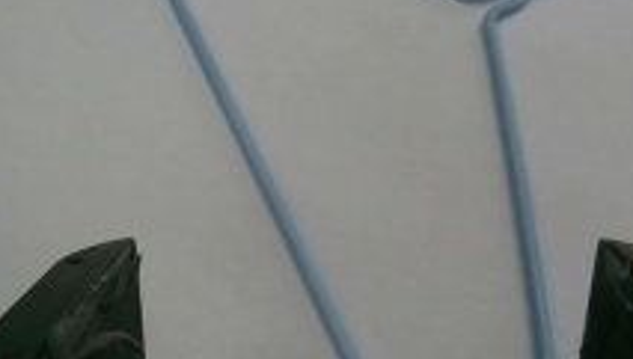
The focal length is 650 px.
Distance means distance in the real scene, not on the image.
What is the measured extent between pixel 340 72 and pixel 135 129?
0.075 m

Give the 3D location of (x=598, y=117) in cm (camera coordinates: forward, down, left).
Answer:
(21.8, -2.0, -9.4)

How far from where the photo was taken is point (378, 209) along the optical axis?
207mm

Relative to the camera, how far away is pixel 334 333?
0.615 ft

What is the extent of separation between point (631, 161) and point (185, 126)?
0.486 ft

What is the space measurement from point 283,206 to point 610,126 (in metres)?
0.111

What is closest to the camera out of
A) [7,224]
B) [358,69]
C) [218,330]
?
[218,330]

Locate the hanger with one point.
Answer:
(313,283)

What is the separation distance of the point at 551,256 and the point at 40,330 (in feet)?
0.532

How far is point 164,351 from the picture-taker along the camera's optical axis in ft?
0.619

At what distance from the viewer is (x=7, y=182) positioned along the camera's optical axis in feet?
0.724

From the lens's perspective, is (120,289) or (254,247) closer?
(120,289)

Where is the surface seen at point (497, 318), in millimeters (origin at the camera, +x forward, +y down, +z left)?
(187, 41, -53)

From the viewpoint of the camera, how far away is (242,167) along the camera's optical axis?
0.716 ft

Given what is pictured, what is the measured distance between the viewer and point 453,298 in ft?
0.627

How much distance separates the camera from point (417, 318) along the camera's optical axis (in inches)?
7.43

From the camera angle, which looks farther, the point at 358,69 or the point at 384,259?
the point at 358,69

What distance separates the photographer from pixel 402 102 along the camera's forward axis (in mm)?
227
